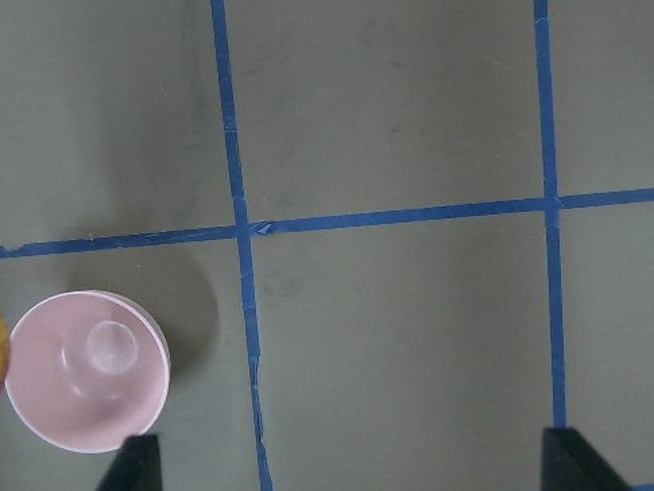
**Question:** What's the camera depth reading for the spot at x=335, y=447? Report lengths in meters.
**Answer:** About 0.509 metres from the camera.

**Question:** So how far away from us is the spot at x=270, y=398 in this picture? Report lengths in meters.
**Answer:** Maybe 0.503 metres.

**Question:** does the spot at x=274, y=77 exceed 0.25 metres in distance from the camera
**Answer:** Yes.

